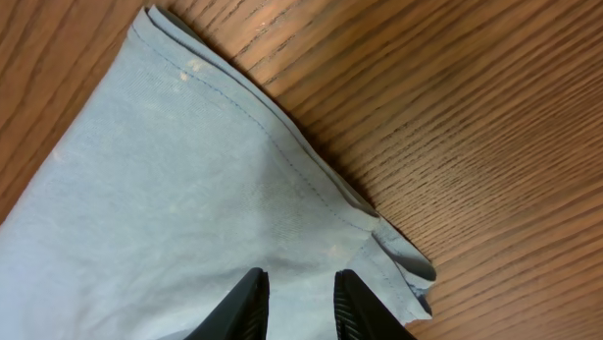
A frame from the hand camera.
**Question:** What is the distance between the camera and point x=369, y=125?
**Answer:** 6in

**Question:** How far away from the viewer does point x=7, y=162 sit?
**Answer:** 7in

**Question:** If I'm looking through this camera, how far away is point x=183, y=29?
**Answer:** 5in

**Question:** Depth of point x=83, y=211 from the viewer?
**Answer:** 7in

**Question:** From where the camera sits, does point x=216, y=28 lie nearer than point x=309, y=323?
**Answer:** yes

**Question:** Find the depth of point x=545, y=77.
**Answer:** 5in

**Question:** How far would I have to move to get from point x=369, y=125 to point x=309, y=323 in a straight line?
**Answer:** 6in

